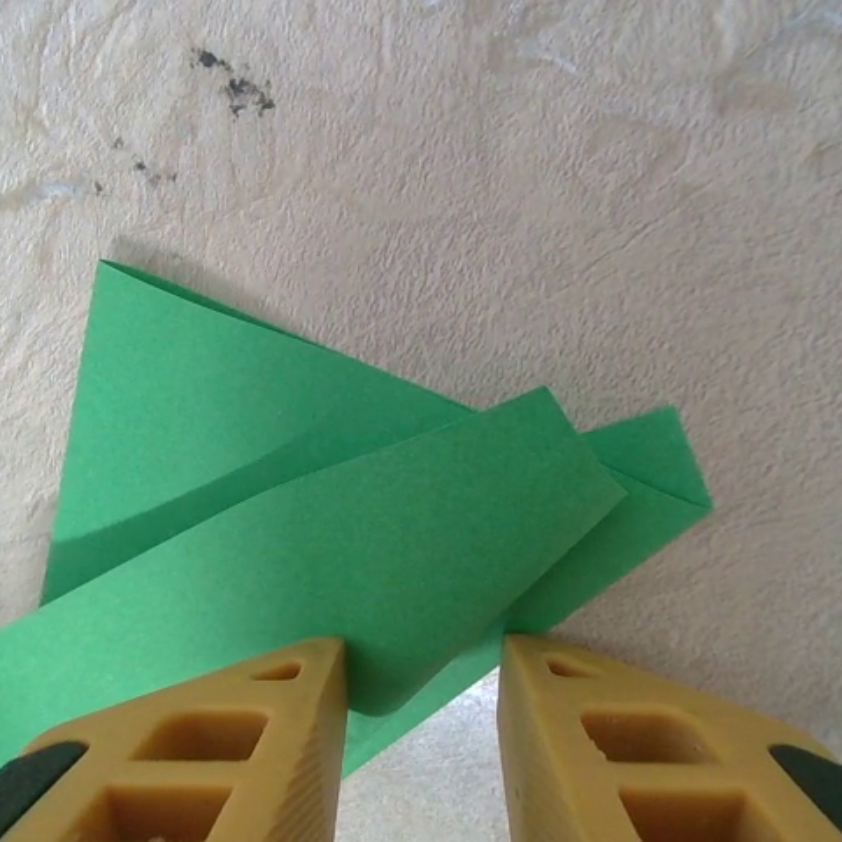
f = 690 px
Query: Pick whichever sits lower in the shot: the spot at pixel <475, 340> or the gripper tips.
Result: The gripper tips.
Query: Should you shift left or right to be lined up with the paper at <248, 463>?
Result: Left.
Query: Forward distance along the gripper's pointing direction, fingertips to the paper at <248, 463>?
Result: Around 1.3 centimeters.
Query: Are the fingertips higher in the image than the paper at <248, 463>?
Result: No.
